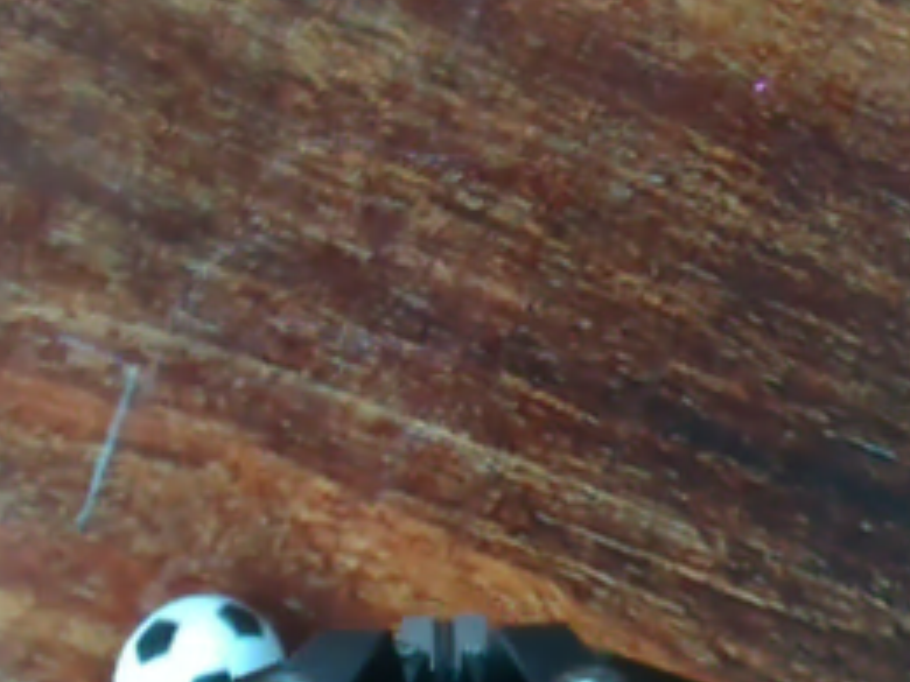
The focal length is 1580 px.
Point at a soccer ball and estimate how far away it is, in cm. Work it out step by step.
Location: (204, 638)
Edges: (114, 676), (261, 618)
Size in pixels = √((261 − 114)² + (676 − 618)²) = 158 px
True size ≈ 3.1 cm
Depth = focal length × true size ÷ size in pixels = 1580 × 3.1 ÷ 158 = 31.0 cm
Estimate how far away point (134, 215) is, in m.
0.342
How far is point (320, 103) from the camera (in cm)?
34.5
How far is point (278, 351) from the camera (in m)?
0.345
